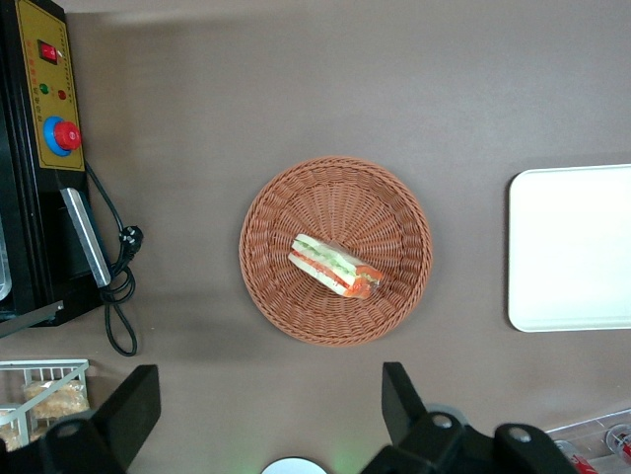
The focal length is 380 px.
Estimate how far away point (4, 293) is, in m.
0.514
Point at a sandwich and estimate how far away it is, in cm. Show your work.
Location: (333, 267)
Endpoints: (324, 284), (343, 251)
Span in the image = √((343 - 324)² + (284 - 251)²) = 38 px
Real span ≈ 5.5 cm
Depth = focal length × real span / span in the image = 380 × 5.5 / 38 = 55.0 cm
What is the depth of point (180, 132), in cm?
62.9
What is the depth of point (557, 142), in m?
0.598
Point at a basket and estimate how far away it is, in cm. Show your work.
Location: (335, 193)
Endpoints: (239, 251), (431, 251)
Span in the image = 431 - 239 = 192 px
Real span ≈ 29.4 cm
Depth = focal length × real span / span in the image = 380 × 29.4 / 192 = 58.2 cm
